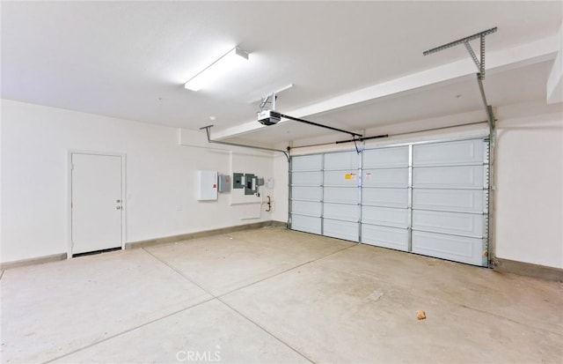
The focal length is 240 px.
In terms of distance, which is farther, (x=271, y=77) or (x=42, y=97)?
(x=42, y=97)

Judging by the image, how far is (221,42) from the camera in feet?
7.60

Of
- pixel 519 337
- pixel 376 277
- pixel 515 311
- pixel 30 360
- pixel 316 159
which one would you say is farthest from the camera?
pixel 316 159

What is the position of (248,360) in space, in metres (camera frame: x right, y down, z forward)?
(-0.27, 1.46, 1.96)

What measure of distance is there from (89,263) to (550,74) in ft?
23.4

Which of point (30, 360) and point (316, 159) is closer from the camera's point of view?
point (30, 360)

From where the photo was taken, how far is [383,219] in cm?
564

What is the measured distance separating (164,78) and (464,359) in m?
4.31

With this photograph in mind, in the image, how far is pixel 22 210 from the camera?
4113 millimetres

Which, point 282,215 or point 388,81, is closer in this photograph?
point 388,81

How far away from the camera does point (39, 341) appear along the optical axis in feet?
7.10

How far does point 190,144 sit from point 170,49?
392 centimetres

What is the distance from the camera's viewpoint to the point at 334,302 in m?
2.91

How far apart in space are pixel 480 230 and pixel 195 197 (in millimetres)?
6239

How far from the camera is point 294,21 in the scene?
2045 millimetres

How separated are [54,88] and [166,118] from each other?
6.01 feet

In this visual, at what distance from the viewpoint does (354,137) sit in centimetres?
615

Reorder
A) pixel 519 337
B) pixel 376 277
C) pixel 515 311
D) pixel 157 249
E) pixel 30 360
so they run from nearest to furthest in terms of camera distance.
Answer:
1. pixel 30 360
2. pixel 519 337
3. pixel 515 311
4. pixel 376 277
5. pixel 157 249

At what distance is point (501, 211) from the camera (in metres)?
4.18

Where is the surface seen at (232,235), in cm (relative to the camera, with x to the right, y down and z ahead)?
(-134, 148, 660)

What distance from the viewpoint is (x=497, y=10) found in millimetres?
1901

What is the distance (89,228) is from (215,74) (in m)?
4.18

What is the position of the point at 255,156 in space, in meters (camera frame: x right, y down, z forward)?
(-0.83, -0.82, 7.70)
